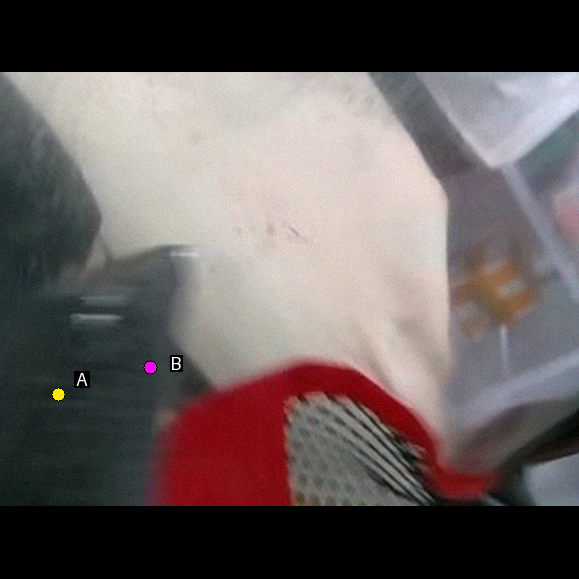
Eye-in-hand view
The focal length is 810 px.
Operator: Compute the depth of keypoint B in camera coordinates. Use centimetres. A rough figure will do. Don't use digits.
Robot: Eight centimetres
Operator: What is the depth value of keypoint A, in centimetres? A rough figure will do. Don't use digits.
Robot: Seven centimetres
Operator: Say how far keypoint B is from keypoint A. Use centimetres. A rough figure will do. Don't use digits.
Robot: One centimetre
